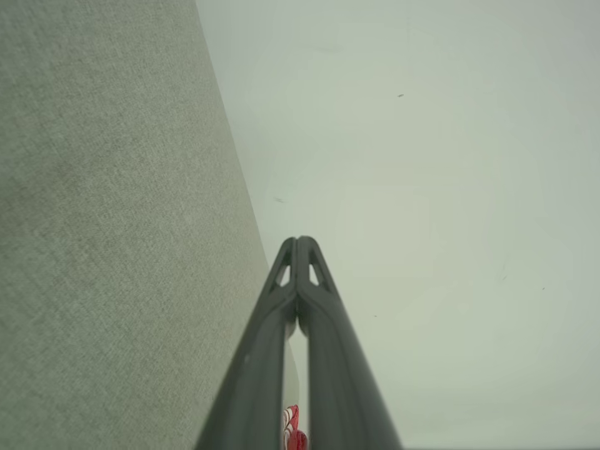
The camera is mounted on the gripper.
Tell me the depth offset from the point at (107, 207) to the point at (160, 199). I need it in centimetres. Around 5.8 cm, I think.
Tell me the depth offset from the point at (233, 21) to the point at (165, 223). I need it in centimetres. Around -23.0 cm, I think.
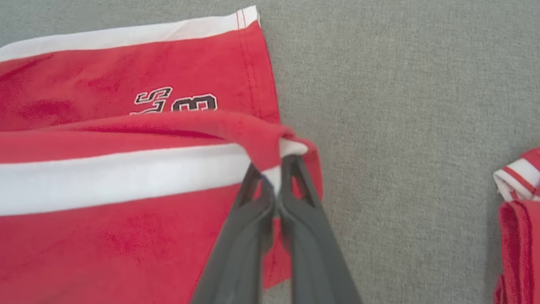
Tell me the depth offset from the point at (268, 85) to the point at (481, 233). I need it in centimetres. Around -4.9 cm, I think.
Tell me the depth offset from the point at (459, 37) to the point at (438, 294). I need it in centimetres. Around -5.4 cm, I think.
